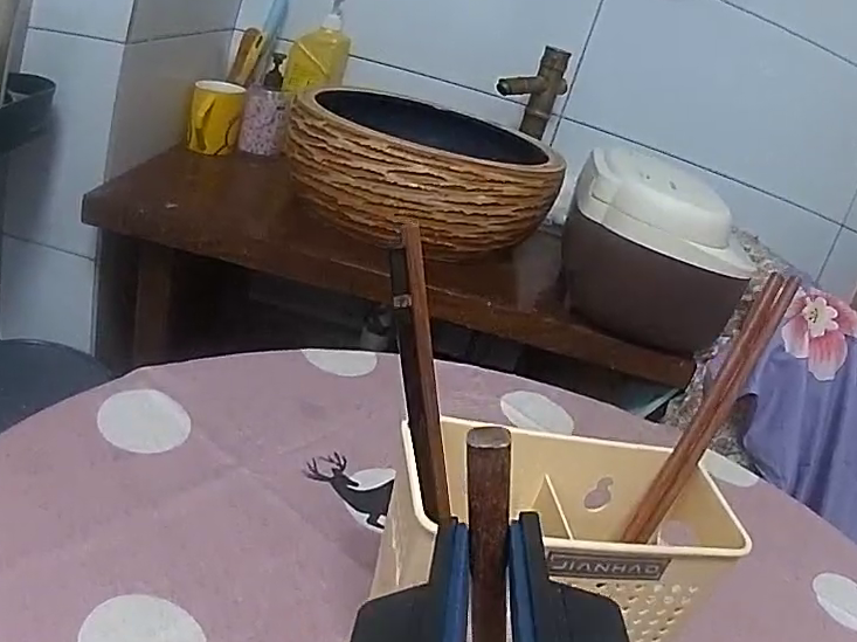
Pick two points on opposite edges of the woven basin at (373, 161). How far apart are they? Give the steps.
True size ≈ 34.5 cm
Edges: (286, 142), (548, 211)
Size in the image = √((548 - 286)² + (211 - 142)²) = 271 px
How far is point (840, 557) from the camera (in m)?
0.570
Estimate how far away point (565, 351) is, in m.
0.861
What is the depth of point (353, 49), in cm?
113.0
